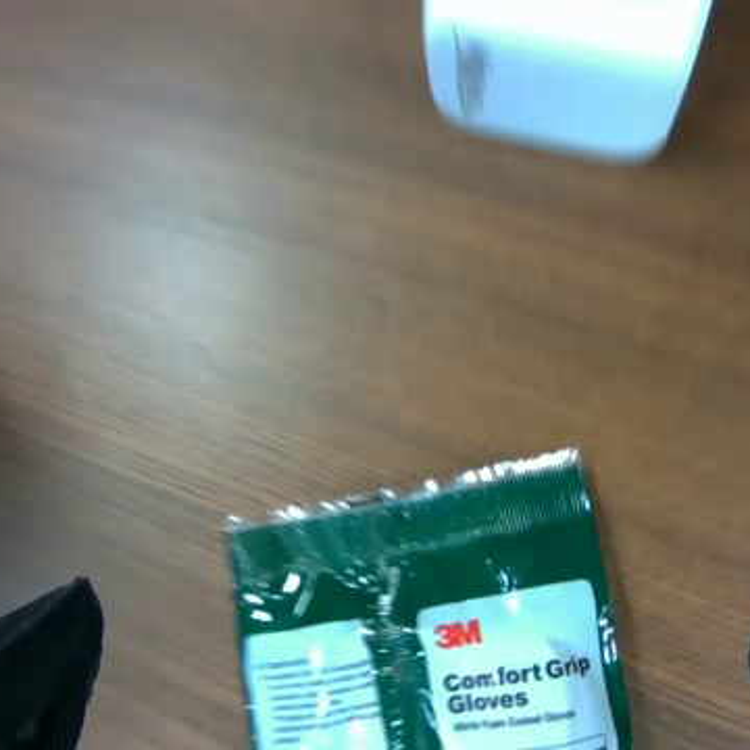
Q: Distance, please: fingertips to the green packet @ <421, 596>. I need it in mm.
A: 145 mm
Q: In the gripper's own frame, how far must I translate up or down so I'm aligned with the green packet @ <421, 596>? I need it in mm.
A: 96 mm down
